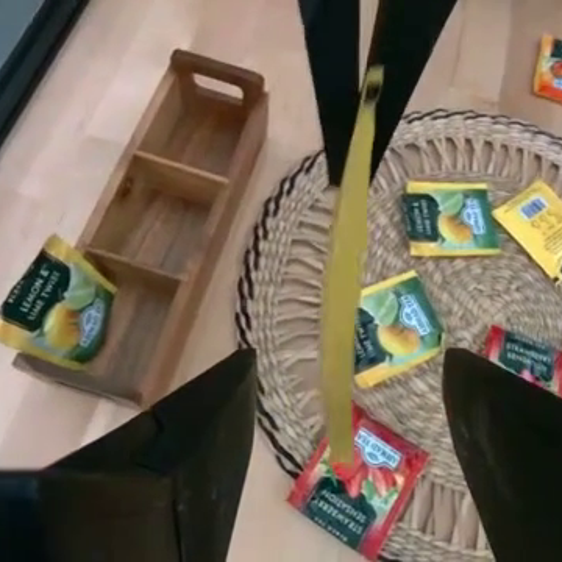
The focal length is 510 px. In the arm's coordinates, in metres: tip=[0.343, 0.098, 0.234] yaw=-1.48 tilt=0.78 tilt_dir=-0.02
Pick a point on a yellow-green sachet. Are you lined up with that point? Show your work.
Yellow-green sachet: pixel (52, 305)
Spot straight below the gripper: (347, 385)
Error right in the image ~ -0.143 m
Error up in the image ~ 0.085 m
Image right, in the arm's axes = (cos(yaw), sin(yaw)) = (cos(-1.48), sin(-1.48)) = (0.091, -0.996)
Image up, in the arm's axes = (-sin(yaw), cos(yaw)) = (0.996, 0.091)
Move = error right * image right + error up * image up = -0.143 * (0.091, -0.996) + 0.085 * (0.996, 0.091) = (0.072, 0.150) m
Goal = tip + move = (0.343, 0.098) + (0.072, 0.150) = (0.415, 0.248) m
Length of the move = sqrt(0.072**2 + 0.150**2) = 0.166 m
Lined up (within 0.02 m)? 0.166 >= 0.02, so no
